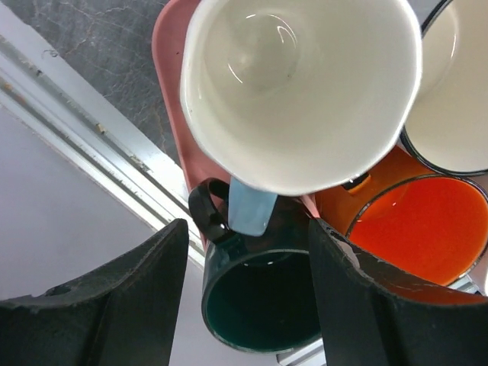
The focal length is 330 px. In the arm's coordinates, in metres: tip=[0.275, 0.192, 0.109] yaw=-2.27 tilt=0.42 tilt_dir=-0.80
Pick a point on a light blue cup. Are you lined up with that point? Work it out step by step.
Light blue cup: pixel (252, 205)
Going straight down, the gripper lands at: (247, 225)
Error right in the image ~ 0.002 m
Error up in the image ~ 0.011 m
Image right, in the arm's axes = (cos(yaw), sin(yaw)) = (cos(-2.27), sin(-2.27)) = (-0.644, -0.765)
Image up, in the arm's axes = (-sin(yaw), cos(yaw)) = (0.765, -0.644)
Move = error right * image right + error up * image up = 0.002 * (-0.644, -0.765) + 0.011 * (0.765, -0.644) = (0.007, -0.009) m
New position = tip + move = (0.275, 0.192) + (0.007, -0.009) = (0.282, 0.183) m
Distance to move = sqrt(0.007**2 + (-0.009)**2) = 0.011 m
Lined up (within 0.02 m)? 0.011 < 0.02, so yes
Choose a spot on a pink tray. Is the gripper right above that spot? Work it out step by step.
Pink tray: pixel (200, 167)
Going straight down, the gripper lands at: (247, 225)
Error right in the image ~ -0.031 m
Error up in the image ~ -0.013 m, ignoring height (the point only appears above the landing spot because of the viewpoint)
Image right, in the arm's axes = (cos(yaw), sin(yaw)) = (cos(-2.27), sin(-2.27)) = (-0.644, -0.765)
Image up, in the arm's axes = (-sin(yaw), cos(yaw)) = (0.765, -0.644)
Move = error right * image right + error up * image up = -0.031 * (-0.644, -0.765) + (-0.013) * (0.765, -0.644) = (0.010, 0.032) m
New position = tip + move = (0.275, 0.192) + (0.010, 0.032) = (0.285, 0.224) m
Distance to move = sqrt(0.010**2 + 0.032**2) = 0.034 m
Lined up (within 0.02 m)? 0.034 >= 0.02, so no
